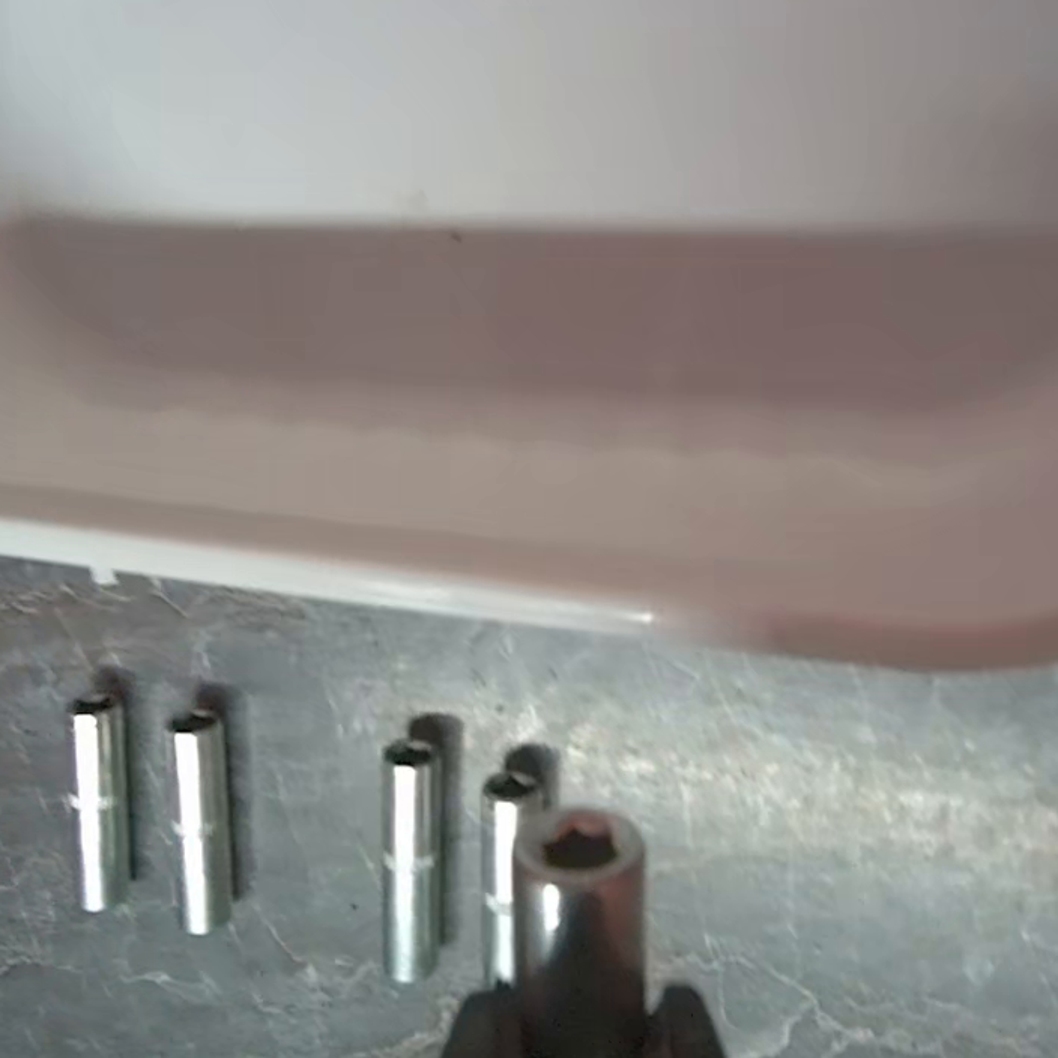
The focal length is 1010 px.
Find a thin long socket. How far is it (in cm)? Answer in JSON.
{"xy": [197, 731], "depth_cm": 22.0}
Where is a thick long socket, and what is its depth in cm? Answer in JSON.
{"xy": [98, 717], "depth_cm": 22.7}
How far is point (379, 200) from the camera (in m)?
0.189
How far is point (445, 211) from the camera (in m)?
0.185
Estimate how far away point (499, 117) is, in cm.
17.9
